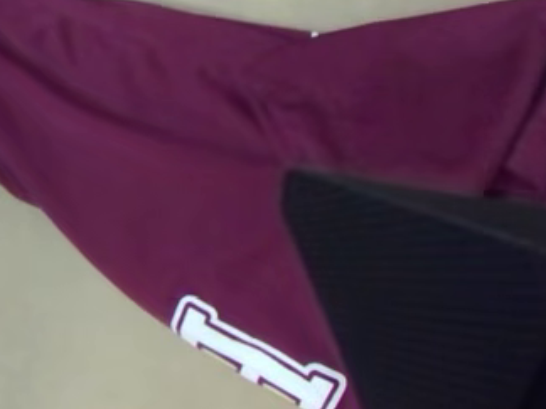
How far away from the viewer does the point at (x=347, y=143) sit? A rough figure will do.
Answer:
27 cm
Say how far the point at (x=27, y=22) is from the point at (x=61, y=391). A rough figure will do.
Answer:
24 cm
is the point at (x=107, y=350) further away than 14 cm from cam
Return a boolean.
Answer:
True
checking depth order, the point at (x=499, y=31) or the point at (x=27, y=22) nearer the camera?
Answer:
The point at (x=499, y=31)
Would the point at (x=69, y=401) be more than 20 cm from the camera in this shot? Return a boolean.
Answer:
True
